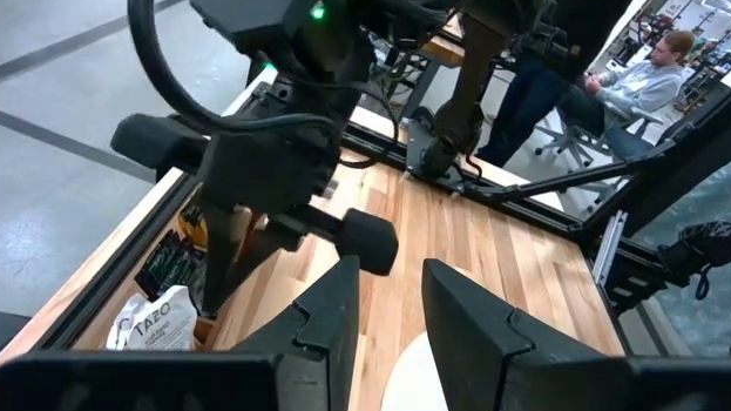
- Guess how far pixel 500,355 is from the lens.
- 2.4 in.
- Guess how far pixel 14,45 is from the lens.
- 72.1 in.
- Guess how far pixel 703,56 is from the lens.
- 125.4 in.
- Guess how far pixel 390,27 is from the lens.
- 9.1 in.
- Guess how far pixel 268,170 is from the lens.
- 7.7 in.
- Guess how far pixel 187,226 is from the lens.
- 15.6 in.
